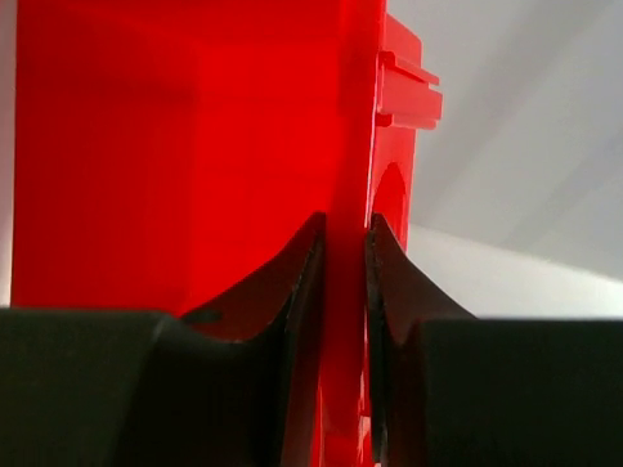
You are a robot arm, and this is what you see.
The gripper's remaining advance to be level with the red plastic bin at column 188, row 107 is 0.043 m.
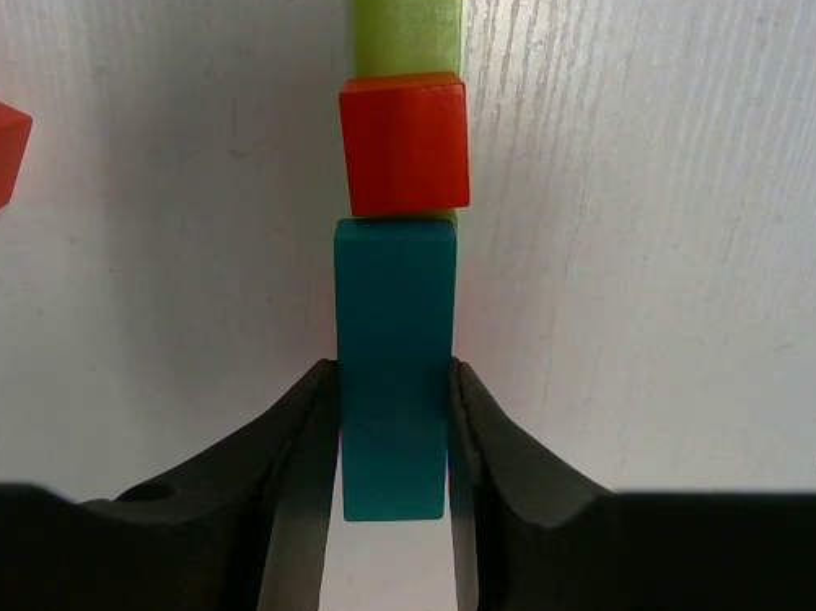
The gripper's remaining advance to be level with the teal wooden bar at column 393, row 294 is 0.006 m.
